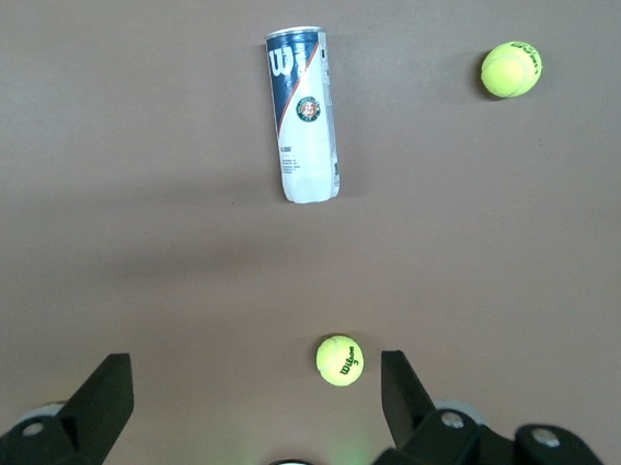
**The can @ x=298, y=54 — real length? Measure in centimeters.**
~20.7cm

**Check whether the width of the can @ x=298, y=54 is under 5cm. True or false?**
false

